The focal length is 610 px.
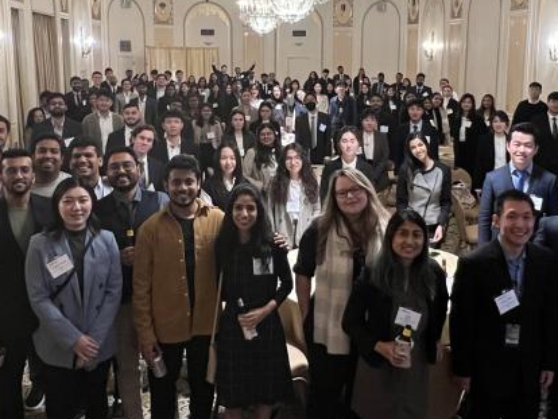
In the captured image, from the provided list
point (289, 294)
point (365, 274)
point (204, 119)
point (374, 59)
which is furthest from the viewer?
point (374, 59)

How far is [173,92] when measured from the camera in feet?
38.9

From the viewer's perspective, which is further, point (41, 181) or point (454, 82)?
point (454, 82)

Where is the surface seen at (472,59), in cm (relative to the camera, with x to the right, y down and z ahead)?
(443, -344, 1341)

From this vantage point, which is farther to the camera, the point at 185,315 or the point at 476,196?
the point at 476,196

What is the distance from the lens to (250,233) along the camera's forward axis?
2.87 m

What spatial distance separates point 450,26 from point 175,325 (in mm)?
13629

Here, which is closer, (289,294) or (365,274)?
(365,274)

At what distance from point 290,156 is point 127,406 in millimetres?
1828

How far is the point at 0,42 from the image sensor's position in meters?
9.54

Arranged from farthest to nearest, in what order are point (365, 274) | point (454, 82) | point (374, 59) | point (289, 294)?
point (374, 59)
point (454, 82)
point (289, 294)
point (365, 274)

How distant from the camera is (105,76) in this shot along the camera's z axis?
1631 centimetres

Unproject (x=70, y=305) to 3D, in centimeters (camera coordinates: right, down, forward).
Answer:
(-92, 41, 282)

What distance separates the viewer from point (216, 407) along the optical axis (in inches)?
151

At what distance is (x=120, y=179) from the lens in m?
3.39

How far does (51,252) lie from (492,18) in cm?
1187

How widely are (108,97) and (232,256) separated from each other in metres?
5.18

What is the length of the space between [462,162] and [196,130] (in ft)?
12.0

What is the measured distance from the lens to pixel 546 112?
25.7 ft

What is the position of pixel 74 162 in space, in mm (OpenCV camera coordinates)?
(-1243, -305, 3779)

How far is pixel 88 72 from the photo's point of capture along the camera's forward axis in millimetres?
15771

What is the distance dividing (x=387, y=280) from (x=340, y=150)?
2531 mm

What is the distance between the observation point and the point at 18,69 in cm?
1082
